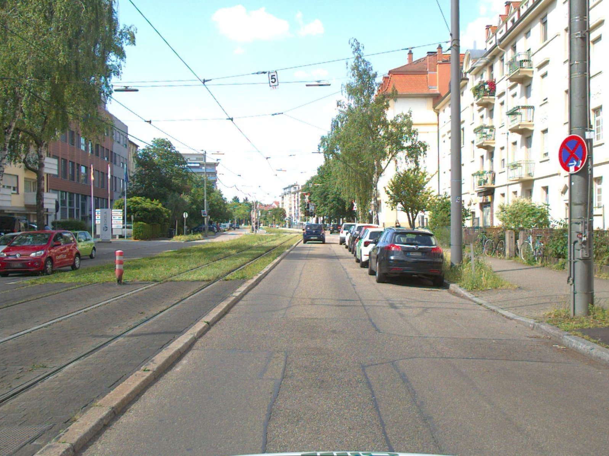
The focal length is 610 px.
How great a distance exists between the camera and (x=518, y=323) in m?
10.3

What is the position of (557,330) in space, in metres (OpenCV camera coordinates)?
(3.69, 1.43, 8.92)

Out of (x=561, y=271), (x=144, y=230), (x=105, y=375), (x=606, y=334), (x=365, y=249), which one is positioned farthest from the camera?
(x=144, y=230)

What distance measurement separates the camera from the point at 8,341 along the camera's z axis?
8302mm

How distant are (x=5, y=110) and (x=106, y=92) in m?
10.1

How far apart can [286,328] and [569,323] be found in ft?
13.9

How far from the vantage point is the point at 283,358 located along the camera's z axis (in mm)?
7134

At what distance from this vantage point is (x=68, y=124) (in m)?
27.1

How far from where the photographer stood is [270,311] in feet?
35.4

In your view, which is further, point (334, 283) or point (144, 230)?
point (144, 230)

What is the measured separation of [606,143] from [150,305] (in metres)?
24.5

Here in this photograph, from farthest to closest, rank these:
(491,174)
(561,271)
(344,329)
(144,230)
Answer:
(144,230)
(491,174)
(561,271)
(344,329)

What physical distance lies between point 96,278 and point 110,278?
445 millimetres

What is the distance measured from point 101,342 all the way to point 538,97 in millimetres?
35029

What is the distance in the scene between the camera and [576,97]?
105 feet

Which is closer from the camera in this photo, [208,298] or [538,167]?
[208,298]

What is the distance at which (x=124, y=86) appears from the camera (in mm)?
32504

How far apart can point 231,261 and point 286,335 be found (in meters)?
14.3

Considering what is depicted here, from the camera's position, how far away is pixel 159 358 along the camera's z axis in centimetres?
675

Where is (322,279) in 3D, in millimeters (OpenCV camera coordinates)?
(499, 1332, 16682)

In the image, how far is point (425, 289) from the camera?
1493 cm

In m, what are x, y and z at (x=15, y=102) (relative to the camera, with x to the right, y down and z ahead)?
(-12.13, -5.06, 26.08)

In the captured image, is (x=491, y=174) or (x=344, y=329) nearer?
(x=344, y=329)
